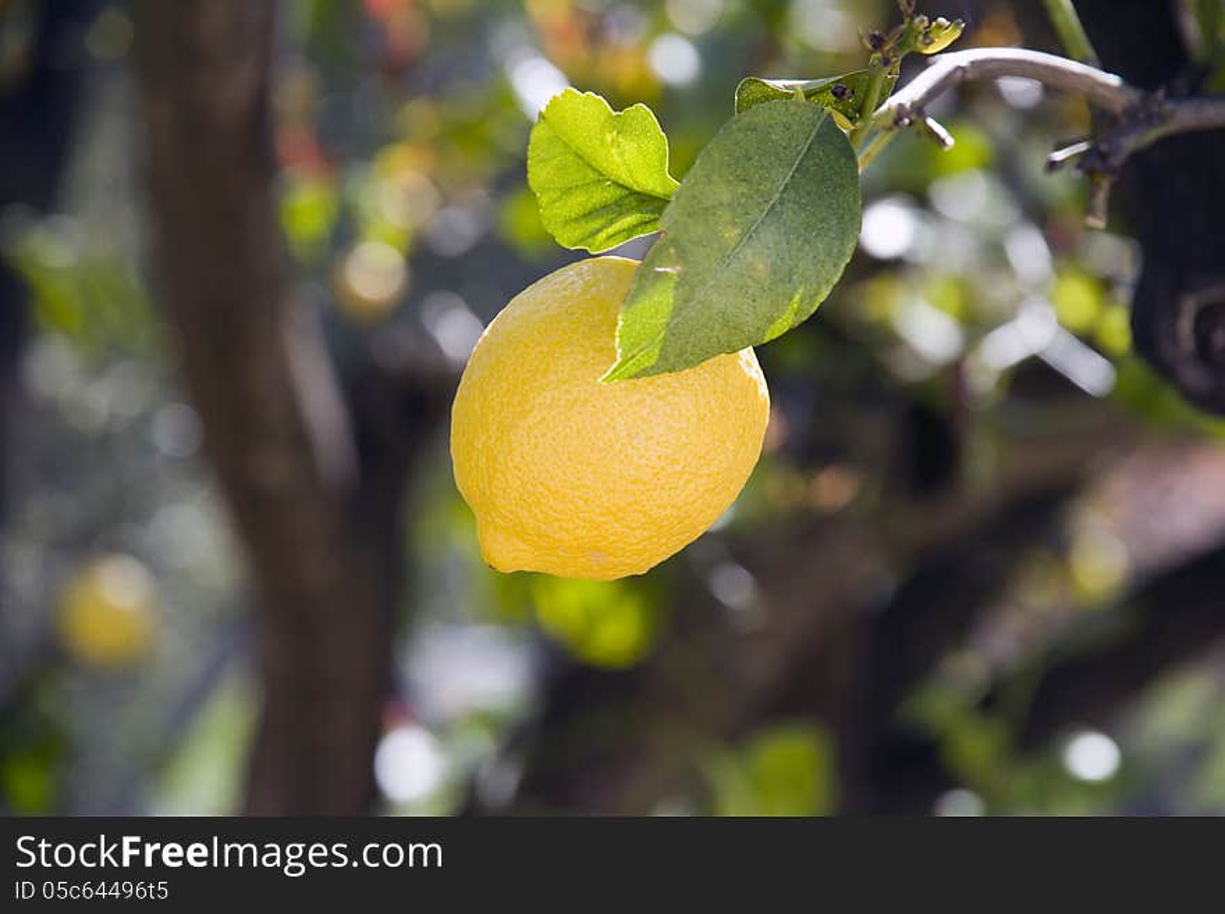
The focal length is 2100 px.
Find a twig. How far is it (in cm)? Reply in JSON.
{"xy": [1005, 67], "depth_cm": 44.4}
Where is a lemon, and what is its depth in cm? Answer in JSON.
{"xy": [596, 436], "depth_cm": 46.7}
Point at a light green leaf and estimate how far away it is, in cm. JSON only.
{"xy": [744, 242], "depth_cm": 41.7}
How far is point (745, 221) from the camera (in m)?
0.42
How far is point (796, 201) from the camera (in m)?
0.42
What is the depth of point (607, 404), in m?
0.47
